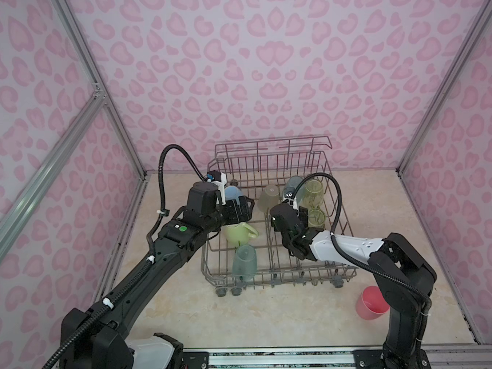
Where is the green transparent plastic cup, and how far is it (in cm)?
(313, 195), 100.5 cm
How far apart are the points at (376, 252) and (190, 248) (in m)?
0.368
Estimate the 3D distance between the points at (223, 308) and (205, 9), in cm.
90.0
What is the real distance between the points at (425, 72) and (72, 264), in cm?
130.2
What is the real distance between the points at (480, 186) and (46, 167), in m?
1.243
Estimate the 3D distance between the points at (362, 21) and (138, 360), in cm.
104.2
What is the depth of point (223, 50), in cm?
88.0
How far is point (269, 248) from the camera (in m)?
0.947
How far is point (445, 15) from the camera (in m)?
0.797
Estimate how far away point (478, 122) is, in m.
0.848
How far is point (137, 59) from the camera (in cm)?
88.8
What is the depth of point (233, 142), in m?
1.133
